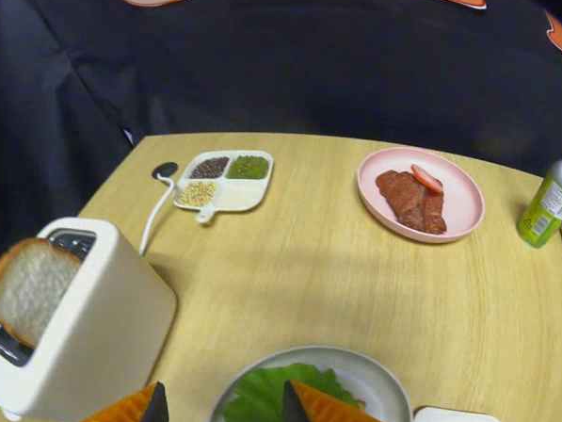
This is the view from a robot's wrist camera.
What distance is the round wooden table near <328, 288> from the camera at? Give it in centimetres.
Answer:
36.2 centimetres.
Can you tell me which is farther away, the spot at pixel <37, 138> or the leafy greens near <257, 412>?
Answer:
The spot at pixel <37, 138>.
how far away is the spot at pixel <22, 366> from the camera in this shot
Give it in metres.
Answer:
0.148 metres.
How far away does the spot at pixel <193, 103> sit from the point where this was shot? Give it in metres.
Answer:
0.799 metres.
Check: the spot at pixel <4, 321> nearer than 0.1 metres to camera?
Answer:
No.
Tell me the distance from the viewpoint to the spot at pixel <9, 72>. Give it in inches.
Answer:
21.6 inches.
